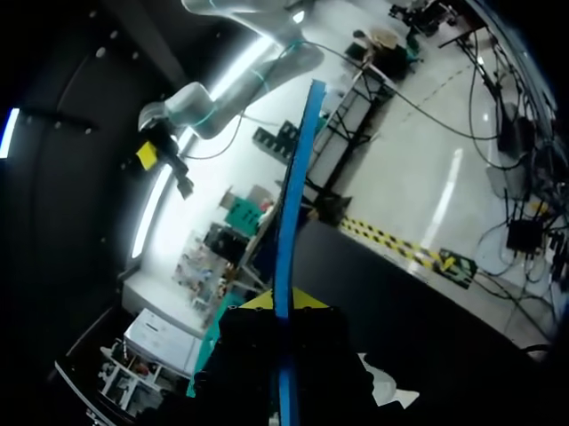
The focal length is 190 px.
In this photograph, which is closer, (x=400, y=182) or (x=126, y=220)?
(x=400, y=182)

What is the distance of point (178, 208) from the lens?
2.903 m

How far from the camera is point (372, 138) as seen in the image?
2502mm

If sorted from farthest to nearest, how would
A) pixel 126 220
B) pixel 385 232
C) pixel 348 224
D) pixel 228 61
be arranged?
pixel 126 220 → pixel 228 61 → pixel 348 224 → pixel 385 232

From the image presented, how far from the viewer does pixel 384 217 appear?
1.486 metres

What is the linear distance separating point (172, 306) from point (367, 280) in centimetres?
371.8

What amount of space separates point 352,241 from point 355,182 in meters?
2.190

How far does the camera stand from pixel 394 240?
4.085 ft

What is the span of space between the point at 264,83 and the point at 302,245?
0.574 metres

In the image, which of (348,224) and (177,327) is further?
(177,327)

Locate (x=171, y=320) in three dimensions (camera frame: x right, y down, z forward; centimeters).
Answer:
(-205.4, 185.4, 254.3)

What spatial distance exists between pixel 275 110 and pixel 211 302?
3.562 metres

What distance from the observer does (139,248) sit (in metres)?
2.562

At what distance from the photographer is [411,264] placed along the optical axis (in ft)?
3.296

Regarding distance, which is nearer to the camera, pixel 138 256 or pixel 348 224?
pixel 348 224

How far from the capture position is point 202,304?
3.049 meters

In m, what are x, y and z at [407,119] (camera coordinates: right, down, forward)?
(1.543, -1.247, 1.759)

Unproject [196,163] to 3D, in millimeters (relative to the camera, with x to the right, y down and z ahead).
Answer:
(-1502, -912, 2815)

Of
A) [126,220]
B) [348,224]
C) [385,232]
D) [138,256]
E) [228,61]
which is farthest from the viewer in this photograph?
[138,256]

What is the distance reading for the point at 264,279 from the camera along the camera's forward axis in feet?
8.873

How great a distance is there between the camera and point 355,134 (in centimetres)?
291.8

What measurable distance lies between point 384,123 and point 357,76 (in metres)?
1.087

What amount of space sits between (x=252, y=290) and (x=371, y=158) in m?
2.716
